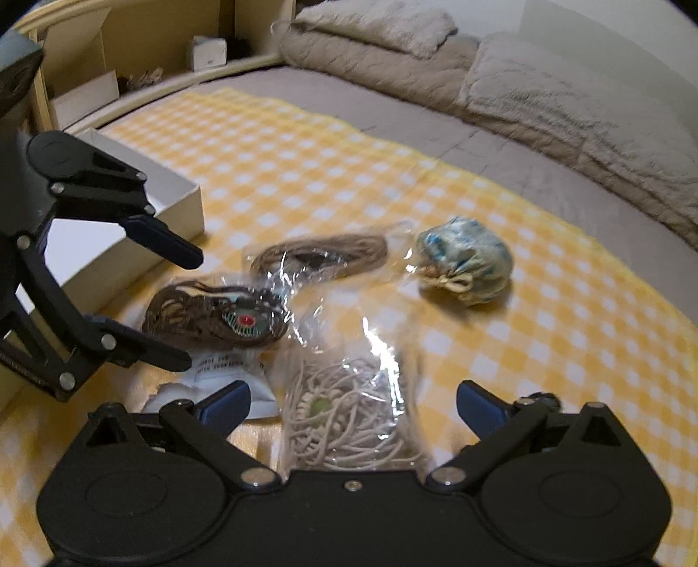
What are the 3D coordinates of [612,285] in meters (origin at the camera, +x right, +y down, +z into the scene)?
(0.303, -0.020, 0.295)

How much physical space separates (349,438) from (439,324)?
0.416 ft

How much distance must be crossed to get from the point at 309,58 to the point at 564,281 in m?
0.805

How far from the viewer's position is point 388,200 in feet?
1.127

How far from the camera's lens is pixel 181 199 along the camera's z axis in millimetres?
234

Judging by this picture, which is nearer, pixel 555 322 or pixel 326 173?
pixel 555 322

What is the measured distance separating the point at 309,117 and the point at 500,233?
35.9 cm

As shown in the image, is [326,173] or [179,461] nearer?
[179,461]

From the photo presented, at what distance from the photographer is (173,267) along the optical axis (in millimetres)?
252

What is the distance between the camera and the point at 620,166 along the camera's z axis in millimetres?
472

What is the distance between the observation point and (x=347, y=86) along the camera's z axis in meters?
0.638

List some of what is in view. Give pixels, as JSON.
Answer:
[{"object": "white label", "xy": [230, 377]}, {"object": "white box", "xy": [170, 205]}]

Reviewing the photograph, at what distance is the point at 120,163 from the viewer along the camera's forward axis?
148 millimetres

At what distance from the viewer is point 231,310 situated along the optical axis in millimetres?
180

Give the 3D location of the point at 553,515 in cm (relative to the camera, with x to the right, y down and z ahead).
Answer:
(3.4, 3.6, 3.9)

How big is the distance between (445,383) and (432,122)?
0.548 metres

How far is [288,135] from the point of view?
42.8 cm
